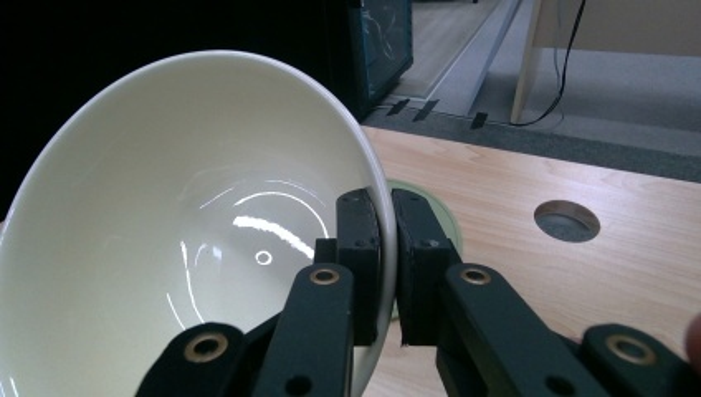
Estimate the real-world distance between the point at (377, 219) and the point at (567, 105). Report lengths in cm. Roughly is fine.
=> roughly 177 centimeters
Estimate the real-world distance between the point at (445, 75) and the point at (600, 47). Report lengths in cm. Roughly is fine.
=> roughly 80 centimeters
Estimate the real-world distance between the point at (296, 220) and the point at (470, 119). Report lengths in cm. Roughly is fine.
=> roughly 154 centimeters
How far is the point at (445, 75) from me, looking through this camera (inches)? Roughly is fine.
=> Estimated at 74 inches.
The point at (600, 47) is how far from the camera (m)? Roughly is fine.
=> It's about 1.17 meters away.
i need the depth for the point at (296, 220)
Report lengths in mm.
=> Maybe 163 millimeters.
